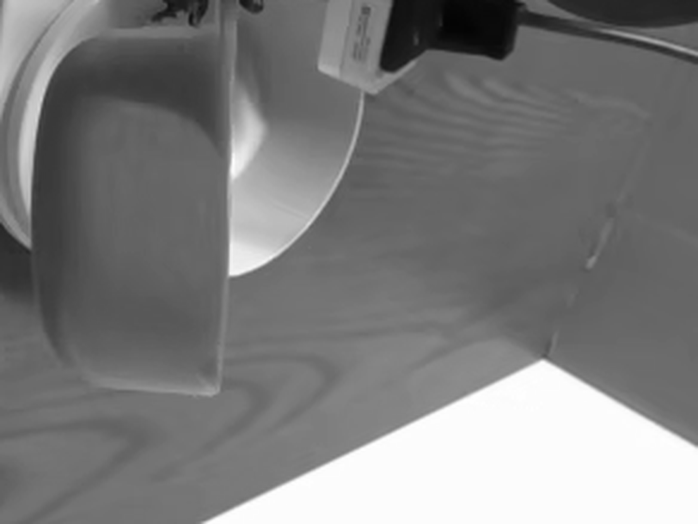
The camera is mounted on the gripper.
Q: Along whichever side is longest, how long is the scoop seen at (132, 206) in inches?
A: I'd put the scoop seen at (132, 206) at 2 in.
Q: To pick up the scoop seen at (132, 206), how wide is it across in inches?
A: Maybe 1 in.
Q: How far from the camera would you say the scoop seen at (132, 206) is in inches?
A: I'd say 4 in.
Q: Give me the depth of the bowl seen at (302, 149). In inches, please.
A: 14 in from the camera.
